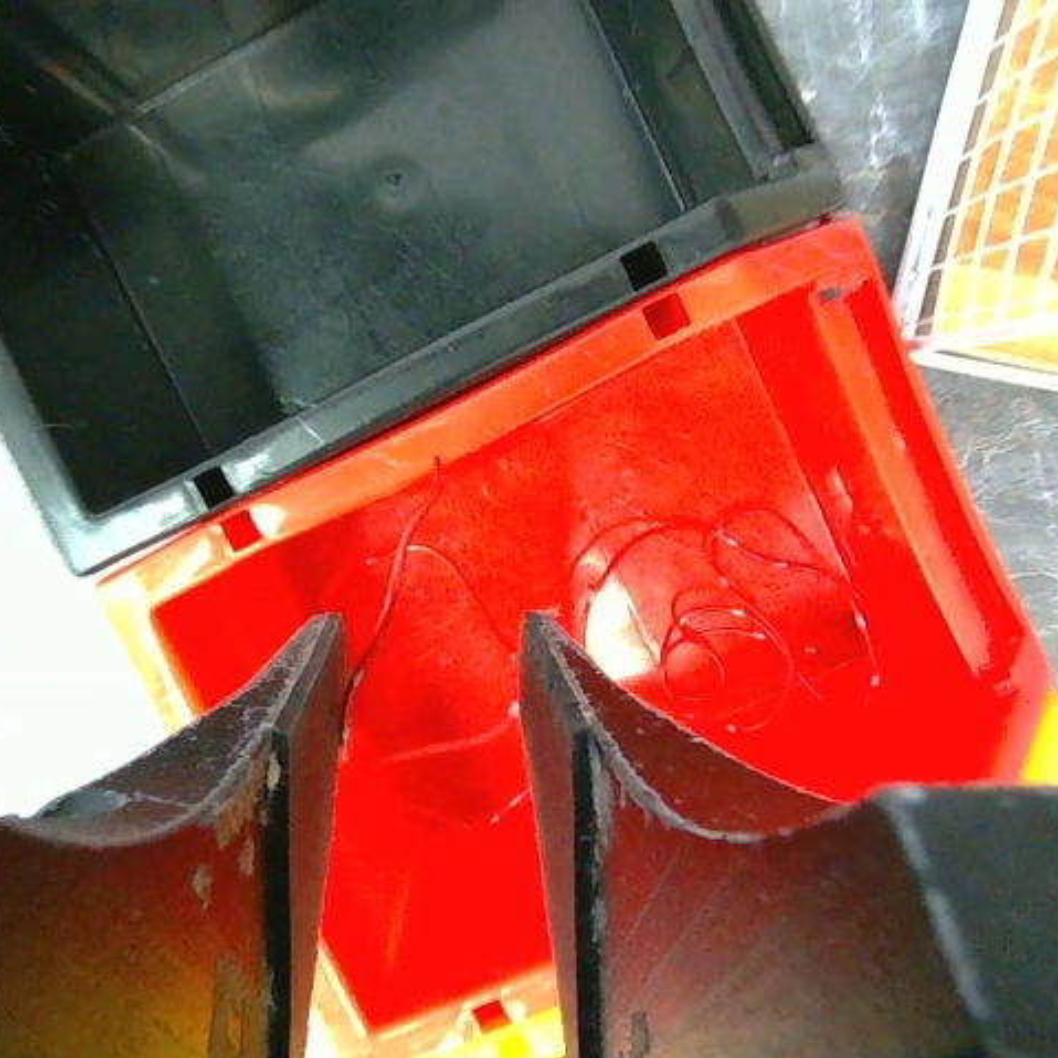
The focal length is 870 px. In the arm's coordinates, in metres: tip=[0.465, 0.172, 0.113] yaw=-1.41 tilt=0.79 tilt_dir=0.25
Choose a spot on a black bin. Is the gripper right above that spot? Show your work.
Black bin: pixel (217, 237)
Spot straight below the gripper: (458, 566)
Offset right in the image ≈ -0.065 m
Offset up in the image ≈ 0.089 m
Image right, in the arm's axes = (cos(yaw), sin(yaw)) = (cos(-1.41), sin(-1.41)) = (0.160, -0.987)
Image up, in the arm's axes = (-sin(yaw), cos(yaw)) = (0.987, 0.160)
Move = offset right * image right + offset up * image up = -0.065 * (0.160, -0.987) + 0.089 * (0.987, 0.160) = (0.077, 0.078) m
Target = tip + move = (0.465, 0.172) + (0.077, 0.078) = (0.542, 0.250) m
Distance to move = sqrt(0.077^2 + 0.078^2) = 0.110 m
Lined up (within 0.02 m)? 0.110 >= 0.02, so no
